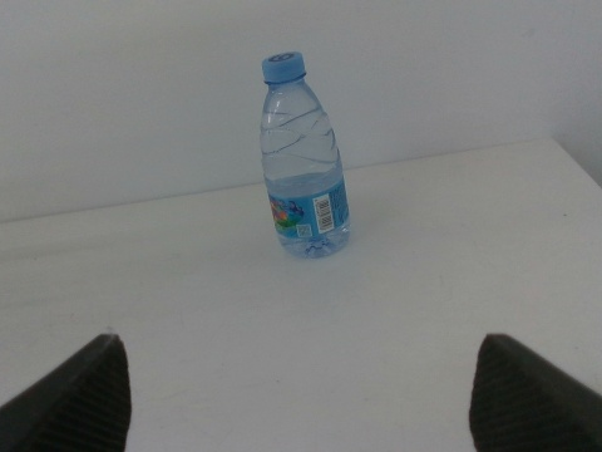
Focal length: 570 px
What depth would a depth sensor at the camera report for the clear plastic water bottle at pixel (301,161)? Somewhere near 17.8 inches.
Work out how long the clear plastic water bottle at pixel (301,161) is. I make the clear plastic water bottle at pixel (301,161) about 6.7 inches.
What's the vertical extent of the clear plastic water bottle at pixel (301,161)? Its top is 6.4 inches up.
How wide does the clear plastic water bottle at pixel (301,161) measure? roughly 2.4 inches
